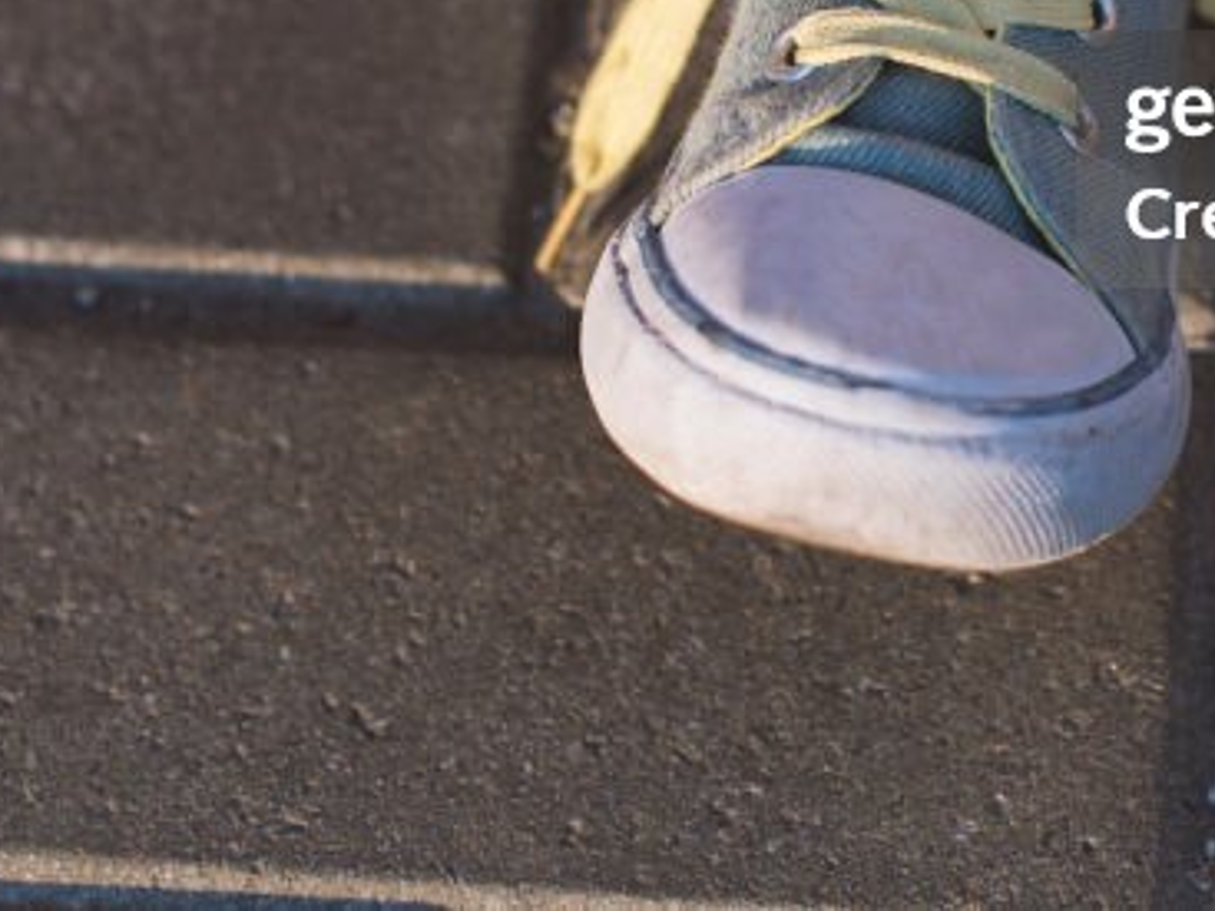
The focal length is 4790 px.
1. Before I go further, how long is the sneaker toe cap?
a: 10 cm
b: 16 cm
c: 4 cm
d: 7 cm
d: 7 cm
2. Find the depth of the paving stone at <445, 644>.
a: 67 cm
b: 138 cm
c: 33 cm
a: 67 cm
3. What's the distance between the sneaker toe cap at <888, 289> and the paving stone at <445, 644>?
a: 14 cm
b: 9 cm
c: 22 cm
b: 9 cm
